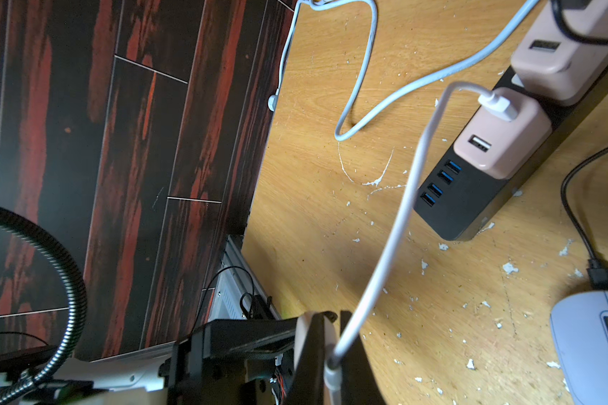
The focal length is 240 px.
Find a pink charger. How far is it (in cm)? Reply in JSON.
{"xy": [501, 140], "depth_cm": 13.1}
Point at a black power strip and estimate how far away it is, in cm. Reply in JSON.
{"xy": [471, 202], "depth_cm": 17.5}
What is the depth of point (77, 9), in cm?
36.8
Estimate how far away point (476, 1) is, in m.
0.219
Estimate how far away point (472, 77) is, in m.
0.215
